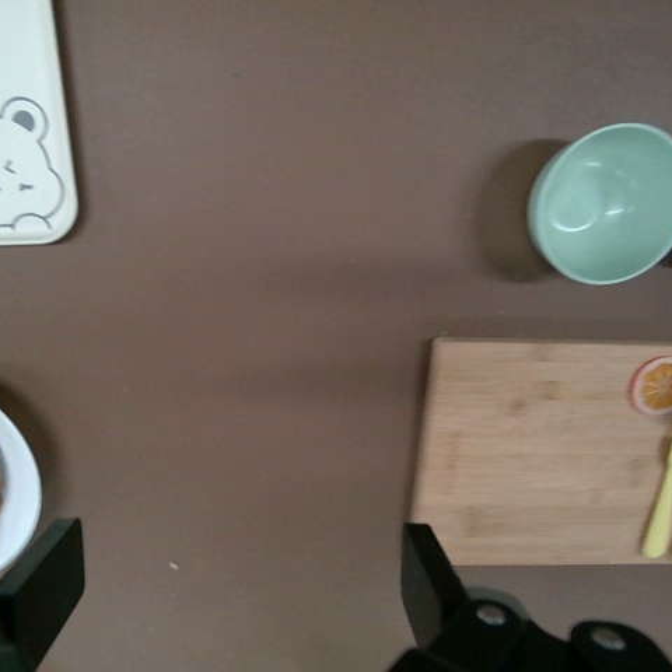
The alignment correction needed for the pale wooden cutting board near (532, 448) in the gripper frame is 251 mm right and 85 mm down.
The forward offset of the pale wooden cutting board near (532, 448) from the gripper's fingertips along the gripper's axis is 339 mm.
